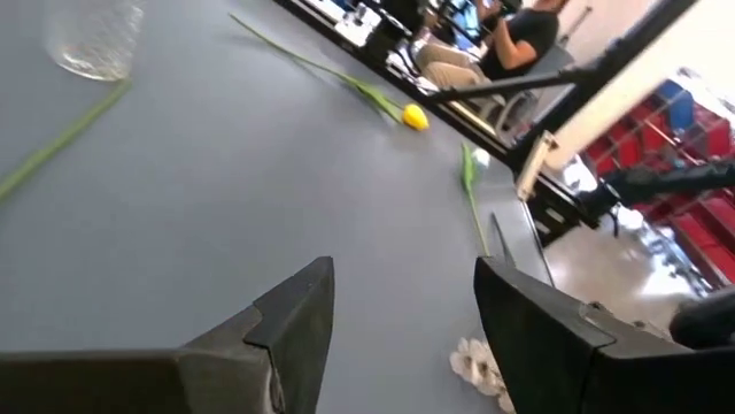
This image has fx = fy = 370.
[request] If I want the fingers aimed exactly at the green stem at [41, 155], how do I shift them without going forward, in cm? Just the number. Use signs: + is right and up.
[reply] [-22.0, +0.8]
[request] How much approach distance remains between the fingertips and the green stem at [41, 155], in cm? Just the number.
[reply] 13.4
